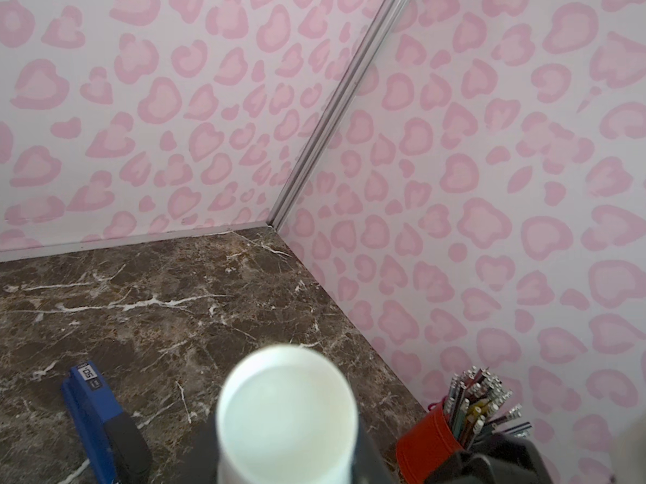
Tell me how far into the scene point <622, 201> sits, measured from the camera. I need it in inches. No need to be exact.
roughly 24 in
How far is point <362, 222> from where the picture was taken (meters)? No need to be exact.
roughly 0.84 m
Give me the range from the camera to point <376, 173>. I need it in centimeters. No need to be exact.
roughly 81 cm
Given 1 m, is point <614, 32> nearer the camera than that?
yes
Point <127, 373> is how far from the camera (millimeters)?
roughly 461 mm
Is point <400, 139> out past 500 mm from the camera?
yes
